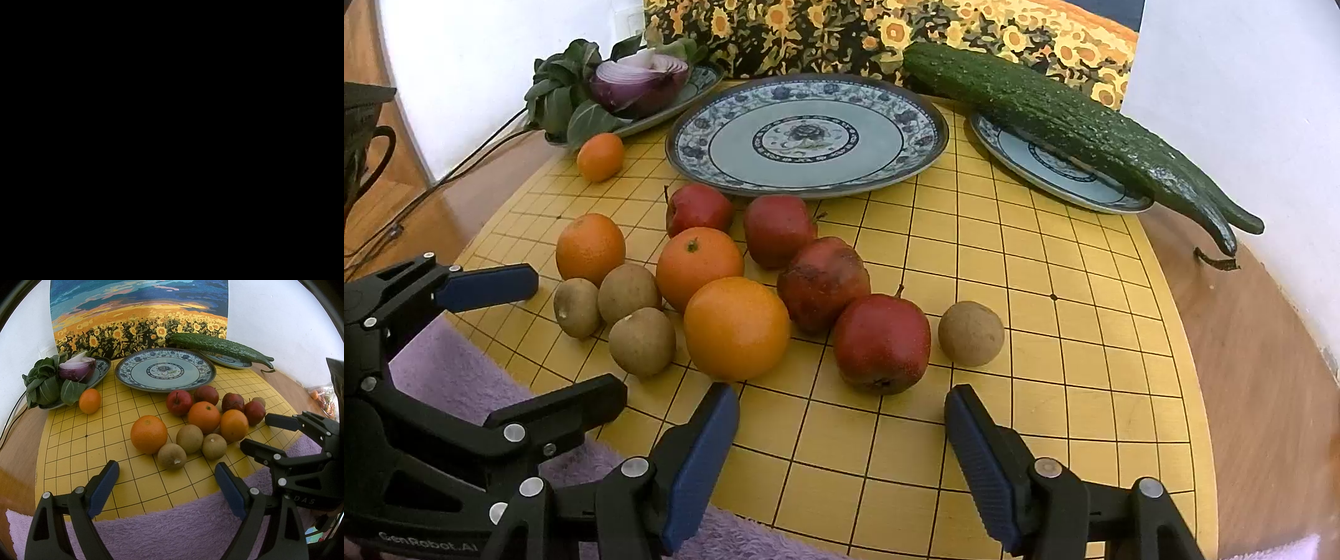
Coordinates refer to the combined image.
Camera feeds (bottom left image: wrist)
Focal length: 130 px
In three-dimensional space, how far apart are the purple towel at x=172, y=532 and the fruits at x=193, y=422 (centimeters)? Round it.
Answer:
about 10 centimeters
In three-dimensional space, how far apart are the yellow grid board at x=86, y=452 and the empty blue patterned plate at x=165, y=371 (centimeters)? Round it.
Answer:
about 18 centimeters
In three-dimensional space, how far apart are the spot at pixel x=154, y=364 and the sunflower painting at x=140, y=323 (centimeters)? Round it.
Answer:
about 13 centimeters
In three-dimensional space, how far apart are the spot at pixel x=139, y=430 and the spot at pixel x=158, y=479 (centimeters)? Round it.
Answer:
about 5 centimeters
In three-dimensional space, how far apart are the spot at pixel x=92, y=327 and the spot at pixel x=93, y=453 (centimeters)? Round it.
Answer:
about 29 centimeters
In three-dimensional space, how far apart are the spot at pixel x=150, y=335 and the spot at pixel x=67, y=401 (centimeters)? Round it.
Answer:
about 26 centimeters
